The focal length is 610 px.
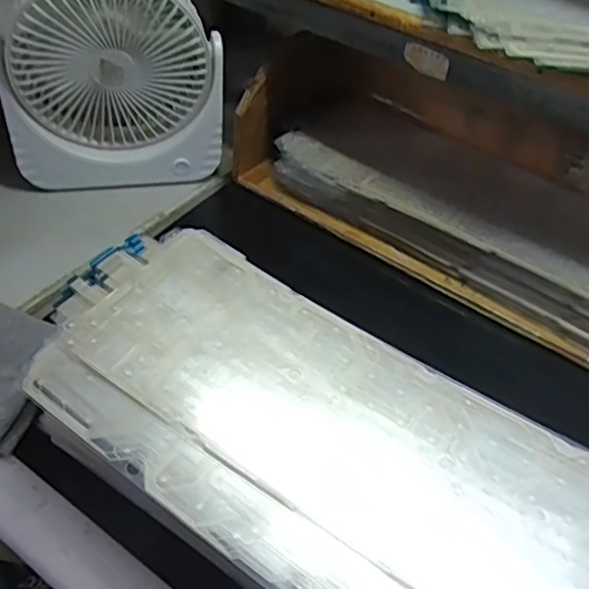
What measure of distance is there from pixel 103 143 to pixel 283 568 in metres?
0.433

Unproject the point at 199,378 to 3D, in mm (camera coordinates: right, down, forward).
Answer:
(-55, 49, 349)

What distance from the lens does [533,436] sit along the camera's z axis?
0.347 m

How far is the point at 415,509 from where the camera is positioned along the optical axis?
0.309m

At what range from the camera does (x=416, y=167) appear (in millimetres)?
675

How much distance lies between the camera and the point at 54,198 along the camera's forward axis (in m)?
0.563

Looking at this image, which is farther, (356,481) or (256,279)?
(256,279)

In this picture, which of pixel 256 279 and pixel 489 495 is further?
pixel 256 279

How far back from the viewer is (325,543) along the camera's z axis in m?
0.296

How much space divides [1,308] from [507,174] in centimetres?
46.9

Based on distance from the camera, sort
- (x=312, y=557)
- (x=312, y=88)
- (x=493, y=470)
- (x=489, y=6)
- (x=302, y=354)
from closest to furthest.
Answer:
1. (x=312, y=557)
2. (x=493, y=470)
3. (x=302, y=354)
4. (x=489, y=6)
5. (x=312, y=88)

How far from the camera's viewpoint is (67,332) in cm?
35.3

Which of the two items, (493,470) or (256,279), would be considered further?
(256,279)

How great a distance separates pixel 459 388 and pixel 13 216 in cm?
40.7

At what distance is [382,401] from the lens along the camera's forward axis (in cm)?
35.2

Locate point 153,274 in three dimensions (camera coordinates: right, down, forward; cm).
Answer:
(-9.4, -1.3, 39.7)

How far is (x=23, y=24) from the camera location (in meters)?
0.486

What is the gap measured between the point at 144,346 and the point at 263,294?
0.087 meters

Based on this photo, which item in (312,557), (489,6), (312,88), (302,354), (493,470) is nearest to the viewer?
(312,557)

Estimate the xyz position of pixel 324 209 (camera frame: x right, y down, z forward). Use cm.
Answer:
(2.8, -8.0, 57.1)

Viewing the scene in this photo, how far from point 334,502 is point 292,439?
4.0 cm

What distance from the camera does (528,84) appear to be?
0.418 m

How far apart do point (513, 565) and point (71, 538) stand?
0.797 feet
